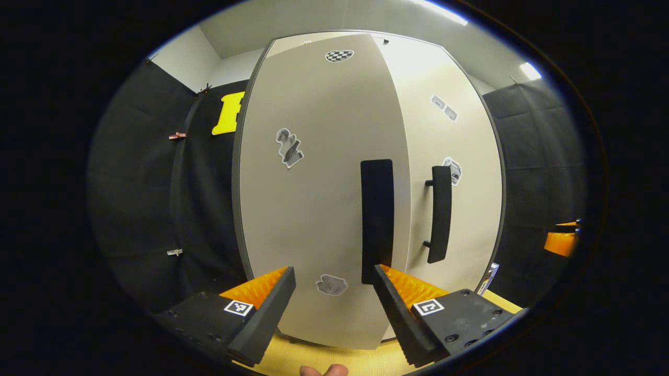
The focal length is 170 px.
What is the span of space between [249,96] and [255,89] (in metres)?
0.02

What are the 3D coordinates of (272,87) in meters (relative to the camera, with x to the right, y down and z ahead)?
(-0.112, -0.217, 0.237)

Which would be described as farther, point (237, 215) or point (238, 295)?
point (237, 215)

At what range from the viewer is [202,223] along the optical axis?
677mm

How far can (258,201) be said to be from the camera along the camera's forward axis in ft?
0.79

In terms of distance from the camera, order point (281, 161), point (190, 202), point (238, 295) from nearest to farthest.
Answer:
point (238, 295) < point (281, 161) < point (190, 202)

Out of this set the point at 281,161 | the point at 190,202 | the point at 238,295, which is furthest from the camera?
the point at 190,202

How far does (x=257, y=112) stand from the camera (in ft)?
0.80

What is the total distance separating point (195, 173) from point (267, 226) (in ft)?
2.62

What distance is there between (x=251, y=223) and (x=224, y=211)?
639 millimetres

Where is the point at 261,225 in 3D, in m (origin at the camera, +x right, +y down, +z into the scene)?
(-0.113, 0.062, 0.240)

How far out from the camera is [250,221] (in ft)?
0.81

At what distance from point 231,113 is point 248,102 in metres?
0.70

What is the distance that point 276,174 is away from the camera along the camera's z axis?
232 mm

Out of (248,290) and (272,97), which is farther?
(272,97)

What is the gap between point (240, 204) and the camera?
0.25 m

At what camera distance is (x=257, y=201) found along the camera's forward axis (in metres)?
0.24

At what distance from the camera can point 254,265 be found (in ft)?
0.81

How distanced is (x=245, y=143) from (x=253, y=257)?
22.4cm

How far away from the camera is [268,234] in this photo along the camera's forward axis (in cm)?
23.7

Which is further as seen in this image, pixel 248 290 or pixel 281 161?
pixel 281 161

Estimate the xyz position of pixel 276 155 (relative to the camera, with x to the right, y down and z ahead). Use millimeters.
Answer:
(-85, -59, 233)

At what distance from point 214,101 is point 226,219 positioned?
0.84 meters
